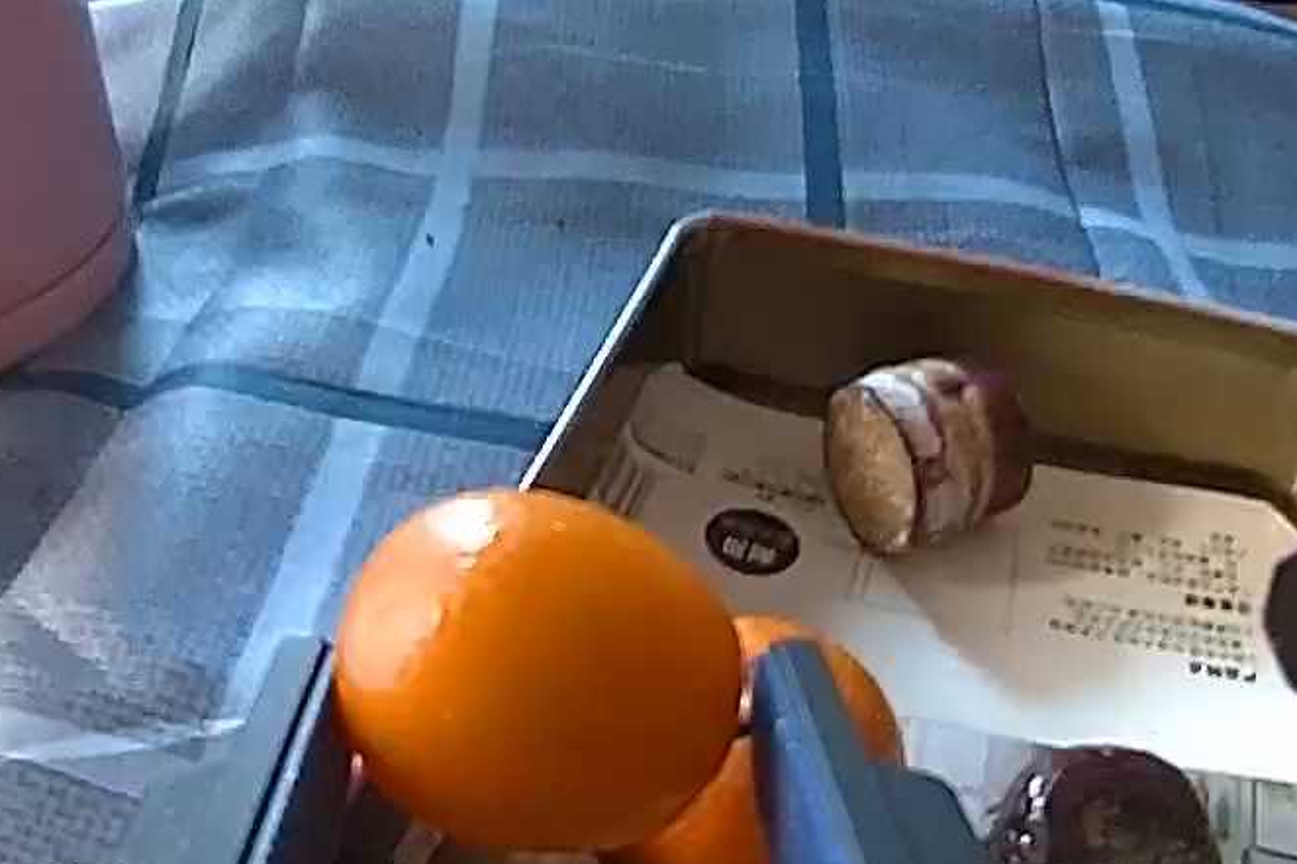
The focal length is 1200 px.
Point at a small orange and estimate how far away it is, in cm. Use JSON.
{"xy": [533, 667], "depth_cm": 10.0}
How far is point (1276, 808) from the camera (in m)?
0.169
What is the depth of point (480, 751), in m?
0.100
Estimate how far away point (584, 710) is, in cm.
10.1
